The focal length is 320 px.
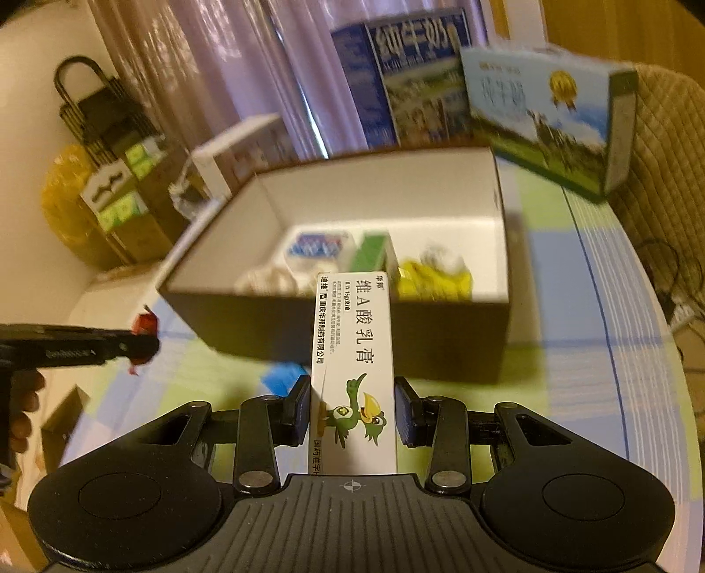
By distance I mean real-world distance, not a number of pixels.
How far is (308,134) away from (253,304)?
1404 mm

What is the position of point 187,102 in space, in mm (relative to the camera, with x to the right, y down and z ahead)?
(-881, -1087, 1357)

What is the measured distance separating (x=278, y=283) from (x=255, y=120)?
48.0 centimetres

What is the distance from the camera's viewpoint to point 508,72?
361mm

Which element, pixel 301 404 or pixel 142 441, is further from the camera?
pixel 301 404

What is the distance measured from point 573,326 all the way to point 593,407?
0.088 metres

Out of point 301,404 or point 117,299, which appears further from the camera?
point 117,299

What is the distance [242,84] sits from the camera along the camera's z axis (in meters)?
1.268

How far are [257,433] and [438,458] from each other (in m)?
0.044

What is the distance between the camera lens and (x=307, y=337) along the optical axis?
0.944ft

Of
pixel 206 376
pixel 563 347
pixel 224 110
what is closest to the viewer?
pixel 563 347

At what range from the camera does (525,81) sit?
348 mm

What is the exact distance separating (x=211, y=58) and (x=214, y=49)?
5.3 cm

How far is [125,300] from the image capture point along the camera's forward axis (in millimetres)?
1122

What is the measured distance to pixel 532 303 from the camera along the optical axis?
0.312 m

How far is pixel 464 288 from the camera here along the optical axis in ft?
1.121

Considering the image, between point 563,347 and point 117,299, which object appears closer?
point 563,347

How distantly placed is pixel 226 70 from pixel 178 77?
30.7cm

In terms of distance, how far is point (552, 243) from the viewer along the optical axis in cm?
35.4

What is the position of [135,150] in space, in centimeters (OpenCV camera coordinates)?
(-98.6, -71.0, 113.9)

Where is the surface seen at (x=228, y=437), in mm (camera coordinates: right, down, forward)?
(-36, 38, 86)

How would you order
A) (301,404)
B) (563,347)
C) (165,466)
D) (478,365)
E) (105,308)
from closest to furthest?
(165,466) < (301,404) < (478,365) < (563,347) < (105,308)

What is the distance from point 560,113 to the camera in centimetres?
33.1
